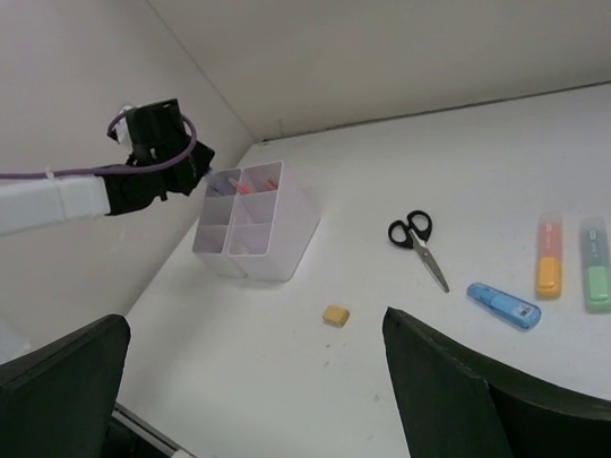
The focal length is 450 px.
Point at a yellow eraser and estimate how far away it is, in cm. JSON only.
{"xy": [334, 316], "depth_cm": 62.2}
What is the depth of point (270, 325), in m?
0.692
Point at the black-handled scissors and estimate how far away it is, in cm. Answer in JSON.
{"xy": [410, 234], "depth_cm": 64.0}
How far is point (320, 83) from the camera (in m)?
0.934
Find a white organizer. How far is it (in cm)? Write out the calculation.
Location: (254, 234)
Edge pixels: (244, 275), (274, 163)
Apparent size = sqrt((274 - 244)**2 + (275 - 163)**2) = 116 px
True size ~ 19.4 cm
Depth = focal length * true size / apparent size = 450 * 19.4 / 116 = 75.3 cm
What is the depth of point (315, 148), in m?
0.973
